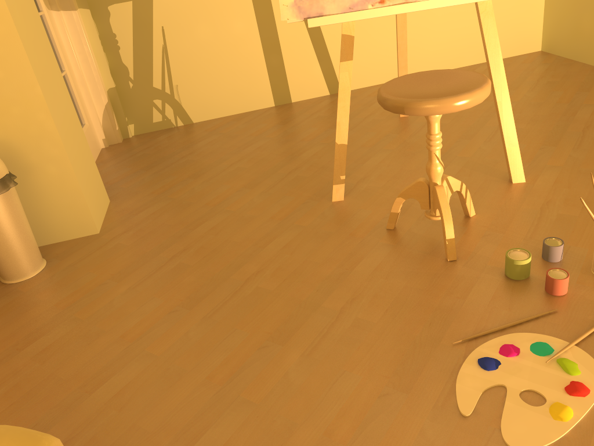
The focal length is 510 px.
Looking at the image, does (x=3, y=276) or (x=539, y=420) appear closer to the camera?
(x=539, y=420)

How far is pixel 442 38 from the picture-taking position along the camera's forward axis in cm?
360

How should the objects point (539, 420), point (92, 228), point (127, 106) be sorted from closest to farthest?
point (539, 420)
point (92, 228)
point (127, 106)

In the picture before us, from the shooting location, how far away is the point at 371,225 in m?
2.00

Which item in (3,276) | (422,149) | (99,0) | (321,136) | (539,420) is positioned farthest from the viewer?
(99,0)

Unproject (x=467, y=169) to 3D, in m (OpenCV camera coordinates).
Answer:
(0.76, -0.24, 2.29)

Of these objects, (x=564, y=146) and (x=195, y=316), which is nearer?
(x=195, y=316)

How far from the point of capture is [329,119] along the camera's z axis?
3.18 meters

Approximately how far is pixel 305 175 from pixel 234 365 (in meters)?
1.25

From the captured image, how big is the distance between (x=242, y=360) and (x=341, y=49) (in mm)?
1242

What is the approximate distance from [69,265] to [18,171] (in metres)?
0.45

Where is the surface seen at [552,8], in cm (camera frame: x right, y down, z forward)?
(176, -147, 353)

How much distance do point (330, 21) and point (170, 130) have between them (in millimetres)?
1879

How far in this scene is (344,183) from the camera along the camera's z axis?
2.19 meters

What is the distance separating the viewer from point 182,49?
3.34 m

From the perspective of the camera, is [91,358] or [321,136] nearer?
[91,358]

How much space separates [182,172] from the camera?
280cm

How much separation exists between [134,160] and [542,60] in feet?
9.19

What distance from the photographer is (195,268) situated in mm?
1933

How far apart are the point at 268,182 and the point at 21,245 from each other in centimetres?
110

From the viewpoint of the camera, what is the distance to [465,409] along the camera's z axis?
1.20 metres

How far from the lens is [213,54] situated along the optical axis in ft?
11.1

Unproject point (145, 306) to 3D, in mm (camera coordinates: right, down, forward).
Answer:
(-522, 288, 1769)
